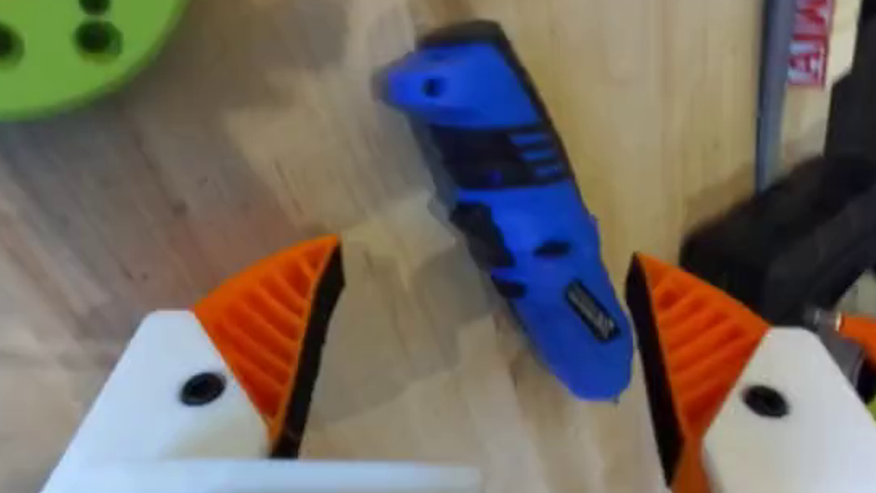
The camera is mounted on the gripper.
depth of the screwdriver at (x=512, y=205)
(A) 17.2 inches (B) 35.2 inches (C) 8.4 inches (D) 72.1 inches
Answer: C
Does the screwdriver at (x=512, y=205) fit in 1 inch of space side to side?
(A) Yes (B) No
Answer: B
